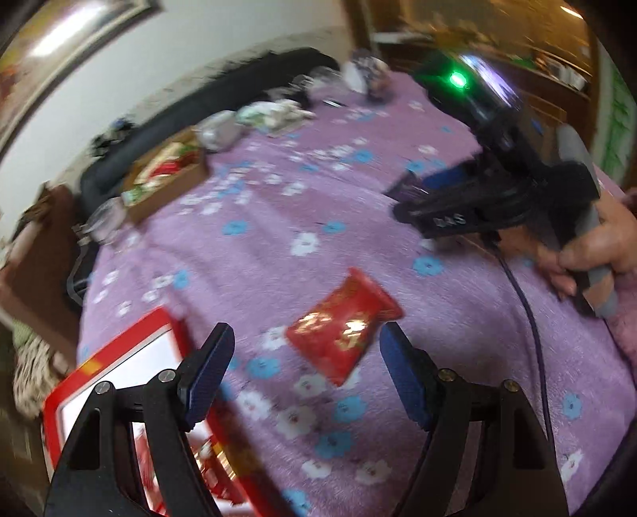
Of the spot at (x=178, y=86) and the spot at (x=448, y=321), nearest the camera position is the spot at (x=448, y=321).
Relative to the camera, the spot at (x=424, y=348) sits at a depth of 13.9cm.
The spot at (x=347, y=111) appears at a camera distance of 40.6cm.
